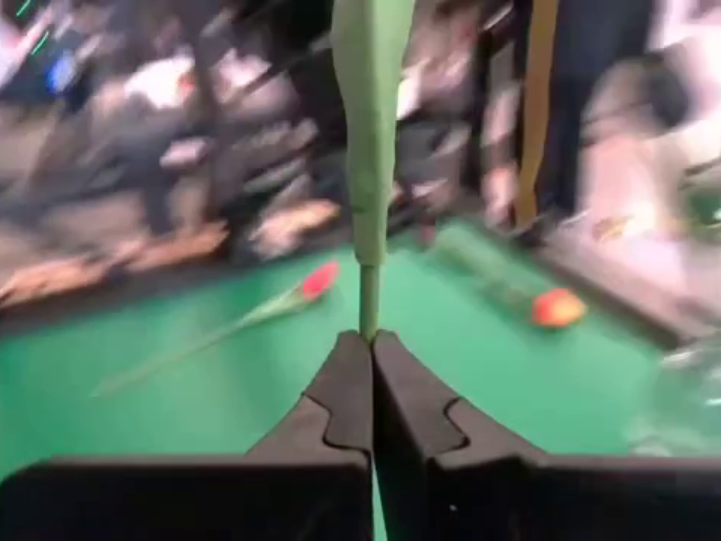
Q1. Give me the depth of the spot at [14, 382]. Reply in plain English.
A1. About 53.8 centimeters from the camera.

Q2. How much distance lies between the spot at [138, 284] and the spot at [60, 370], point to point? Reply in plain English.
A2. Just about 16.6 centimeters.

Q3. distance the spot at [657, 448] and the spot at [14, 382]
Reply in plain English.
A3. That's roughly 66.4 centimeters.

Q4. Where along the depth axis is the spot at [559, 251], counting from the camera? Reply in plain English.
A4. 72.2 centimeters or so.

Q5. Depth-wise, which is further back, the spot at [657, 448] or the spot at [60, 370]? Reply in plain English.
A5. The farther one is the spot at [60, 370].

